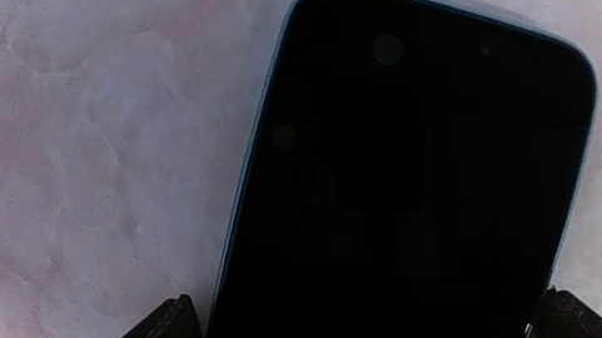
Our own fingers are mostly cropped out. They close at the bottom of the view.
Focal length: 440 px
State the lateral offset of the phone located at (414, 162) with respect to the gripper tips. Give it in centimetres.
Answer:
Right: 1.0 cm.
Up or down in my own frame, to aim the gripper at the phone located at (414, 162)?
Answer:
Up.
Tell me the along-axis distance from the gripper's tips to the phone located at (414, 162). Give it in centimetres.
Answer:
Approximately 1.8 cm.
